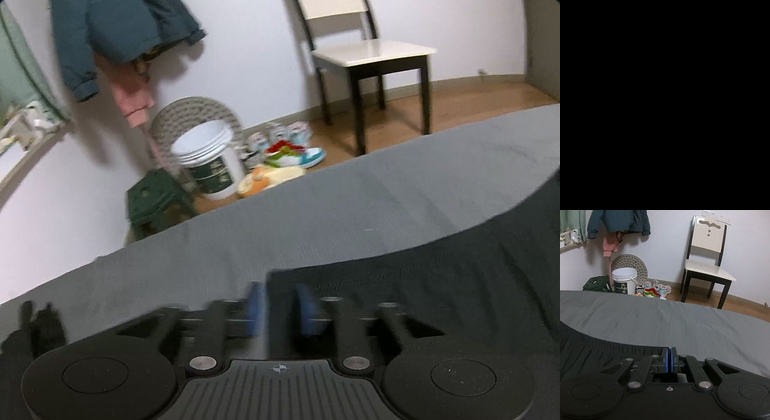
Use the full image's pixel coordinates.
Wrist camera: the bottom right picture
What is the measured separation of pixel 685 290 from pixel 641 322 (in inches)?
30.07

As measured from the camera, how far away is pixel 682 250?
1.14 m

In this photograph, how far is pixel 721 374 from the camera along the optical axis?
5.9cm

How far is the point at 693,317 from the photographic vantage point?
0.25 meters

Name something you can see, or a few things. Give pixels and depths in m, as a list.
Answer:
- shorts (579, 352): 0.144 m

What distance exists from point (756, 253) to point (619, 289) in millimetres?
1565

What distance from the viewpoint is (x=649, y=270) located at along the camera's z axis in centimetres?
134.3

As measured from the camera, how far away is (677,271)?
130.4cm

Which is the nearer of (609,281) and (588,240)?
(588,240)

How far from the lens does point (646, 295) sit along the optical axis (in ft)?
3.62

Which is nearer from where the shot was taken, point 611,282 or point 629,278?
point 629,278

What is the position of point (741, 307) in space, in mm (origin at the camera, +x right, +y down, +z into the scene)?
(955, -115, 1293)

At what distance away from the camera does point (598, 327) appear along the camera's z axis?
0.20 m

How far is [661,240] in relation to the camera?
3.601ft

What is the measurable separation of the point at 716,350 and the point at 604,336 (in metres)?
0.20

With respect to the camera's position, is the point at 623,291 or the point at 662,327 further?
the point at 623,291

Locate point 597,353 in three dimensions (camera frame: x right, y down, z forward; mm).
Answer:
(-100, 55, 150)

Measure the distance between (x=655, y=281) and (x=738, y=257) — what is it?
988mm
